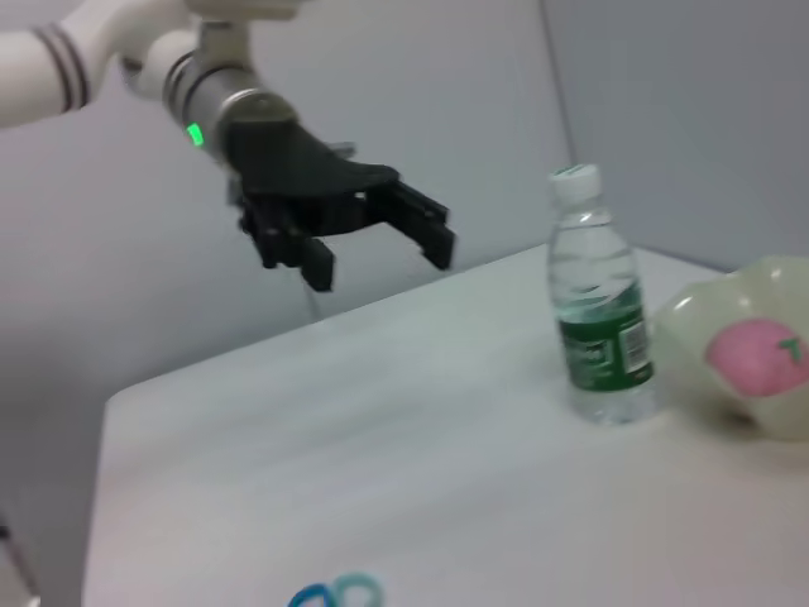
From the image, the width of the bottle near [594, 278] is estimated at 0.058 m.
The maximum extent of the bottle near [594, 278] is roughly 0.182 m.
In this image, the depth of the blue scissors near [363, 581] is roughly 0.450 m.
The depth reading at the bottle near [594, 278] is 0.498 m.
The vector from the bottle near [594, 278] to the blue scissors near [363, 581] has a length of 0.236 m.
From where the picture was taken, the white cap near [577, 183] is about 0.486 m away.
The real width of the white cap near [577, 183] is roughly 0.030 m.
